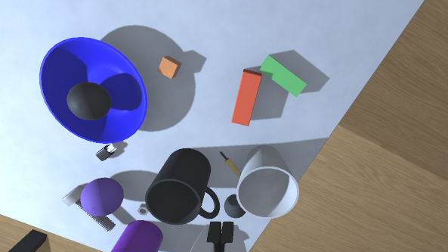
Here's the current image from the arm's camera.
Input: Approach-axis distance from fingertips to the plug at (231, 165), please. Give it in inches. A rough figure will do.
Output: Something like 11 inches.
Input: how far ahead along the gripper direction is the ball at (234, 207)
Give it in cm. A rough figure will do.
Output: 25 centimeters from the fingertips.
